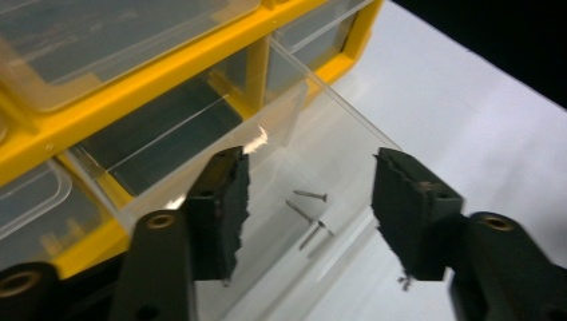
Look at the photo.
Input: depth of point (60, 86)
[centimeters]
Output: approximately 10.2 cm
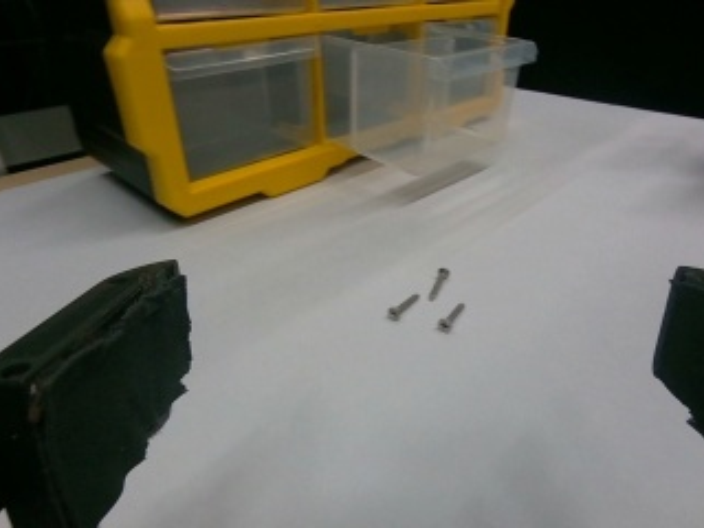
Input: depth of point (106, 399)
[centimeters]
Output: approximately 6.6 cm
